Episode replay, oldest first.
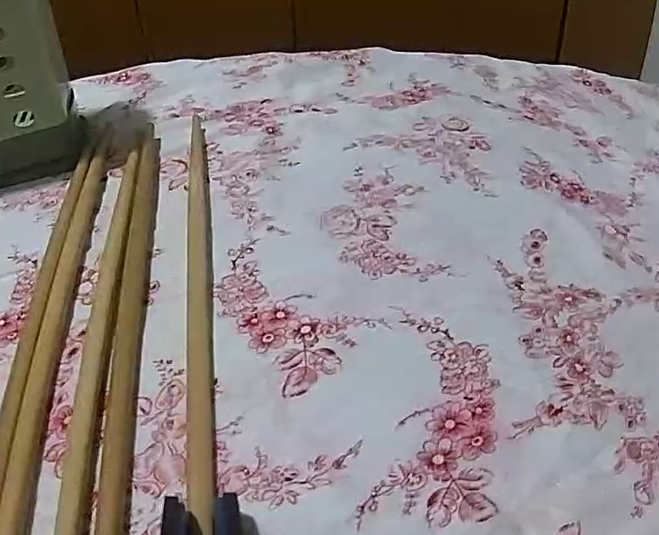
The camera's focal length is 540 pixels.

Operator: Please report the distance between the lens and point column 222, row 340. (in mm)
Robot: 162mm
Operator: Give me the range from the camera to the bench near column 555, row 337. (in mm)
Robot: 174mm
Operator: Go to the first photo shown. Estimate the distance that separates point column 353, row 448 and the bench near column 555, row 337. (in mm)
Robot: 84mm
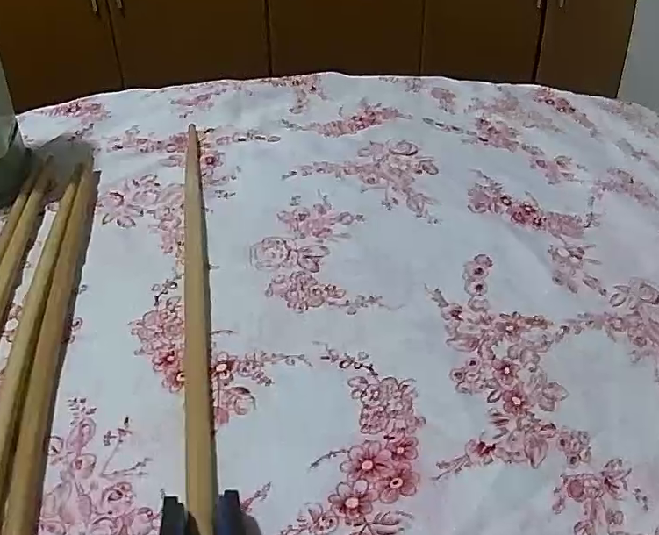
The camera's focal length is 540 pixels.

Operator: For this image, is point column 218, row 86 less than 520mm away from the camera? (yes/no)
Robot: yes
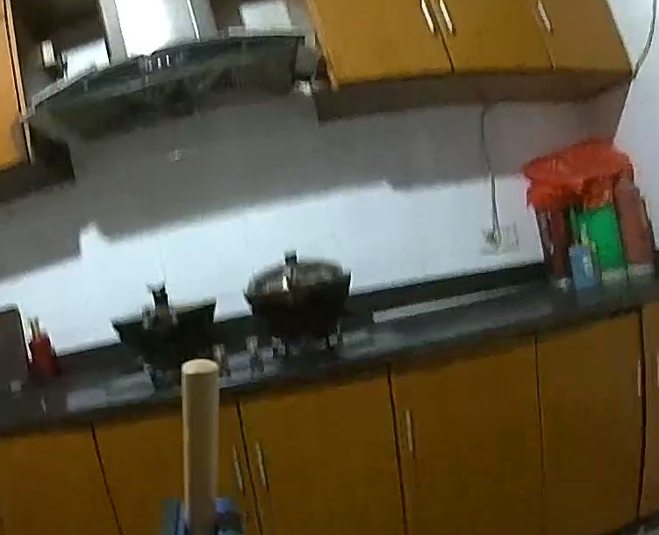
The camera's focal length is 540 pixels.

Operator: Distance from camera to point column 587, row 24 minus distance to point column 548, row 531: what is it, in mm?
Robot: 253mm
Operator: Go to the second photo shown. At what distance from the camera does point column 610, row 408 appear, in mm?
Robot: 158mm
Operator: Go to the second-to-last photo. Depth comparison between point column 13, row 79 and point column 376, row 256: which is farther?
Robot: point column 13, row 79
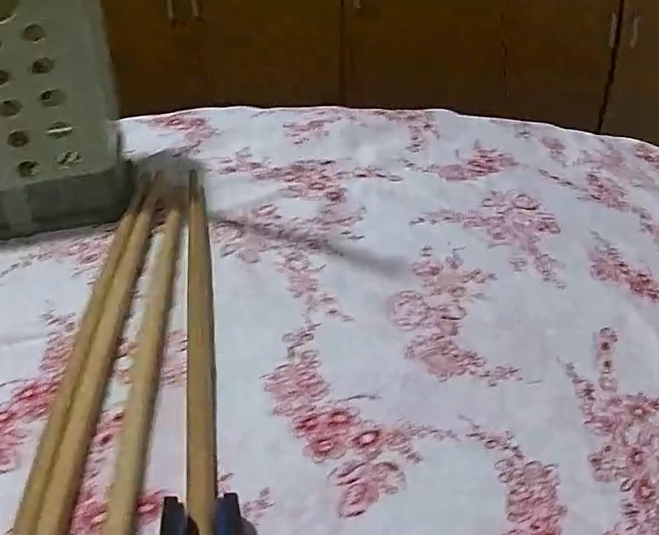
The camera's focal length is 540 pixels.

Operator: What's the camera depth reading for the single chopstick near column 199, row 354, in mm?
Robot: 163mm
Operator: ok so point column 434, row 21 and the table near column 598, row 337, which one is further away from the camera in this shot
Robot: point column 434, row 21
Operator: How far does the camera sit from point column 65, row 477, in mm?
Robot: 121mm
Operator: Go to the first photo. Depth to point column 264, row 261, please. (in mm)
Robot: 190mm
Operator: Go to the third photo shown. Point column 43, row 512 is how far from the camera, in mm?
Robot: 1191mm
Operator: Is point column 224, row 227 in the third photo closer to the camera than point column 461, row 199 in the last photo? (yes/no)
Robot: no
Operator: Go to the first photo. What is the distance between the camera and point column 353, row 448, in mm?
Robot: 138mm
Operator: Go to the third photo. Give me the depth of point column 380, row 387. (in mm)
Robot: 1309mm
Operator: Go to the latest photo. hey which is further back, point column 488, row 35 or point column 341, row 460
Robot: point column 488, row 35
